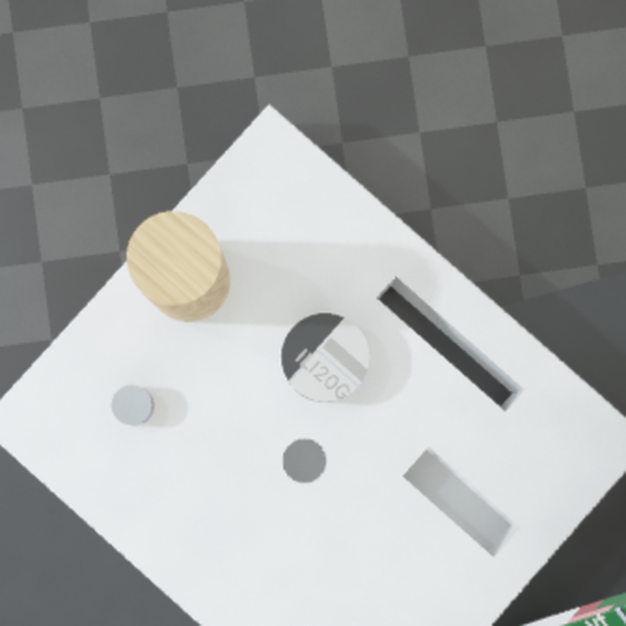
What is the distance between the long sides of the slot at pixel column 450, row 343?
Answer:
Roughly 0.9cm
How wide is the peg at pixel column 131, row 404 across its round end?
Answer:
Roughly 1.2cm
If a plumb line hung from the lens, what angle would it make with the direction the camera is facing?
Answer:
Roughly 8°
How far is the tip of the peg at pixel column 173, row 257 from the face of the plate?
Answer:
Roughly 3.8cm
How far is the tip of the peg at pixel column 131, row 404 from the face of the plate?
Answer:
Roughly 0.7cm
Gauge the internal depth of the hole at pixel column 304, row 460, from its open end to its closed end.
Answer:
Roughly 1.8cm
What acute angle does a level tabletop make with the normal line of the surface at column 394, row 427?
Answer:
Roughly 90°
